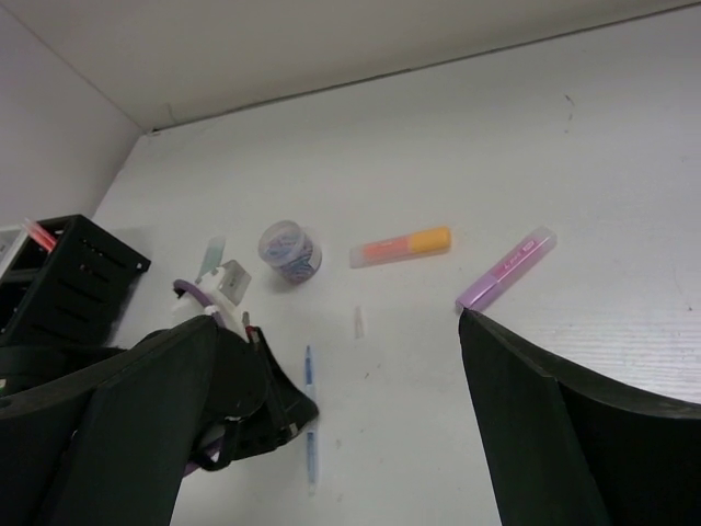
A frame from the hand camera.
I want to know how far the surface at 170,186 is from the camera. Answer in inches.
30.4 in
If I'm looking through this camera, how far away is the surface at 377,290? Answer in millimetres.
478 mm
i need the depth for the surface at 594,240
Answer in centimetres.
40.6 cm
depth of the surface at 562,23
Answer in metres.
0.567 m
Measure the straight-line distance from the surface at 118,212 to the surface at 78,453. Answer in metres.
0.835 m
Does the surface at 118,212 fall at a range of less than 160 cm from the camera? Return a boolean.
true
